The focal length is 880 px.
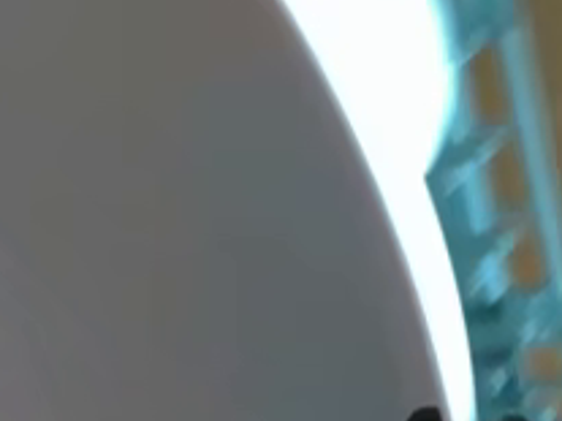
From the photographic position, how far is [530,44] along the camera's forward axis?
63.2cm

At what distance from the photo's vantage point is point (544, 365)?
0.531 metres

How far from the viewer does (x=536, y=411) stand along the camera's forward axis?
0.539m

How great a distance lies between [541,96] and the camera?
0.640m

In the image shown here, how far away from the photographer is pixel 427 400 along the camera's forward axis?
0.291 feet

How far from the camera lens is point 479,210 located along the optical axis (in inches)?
20.19
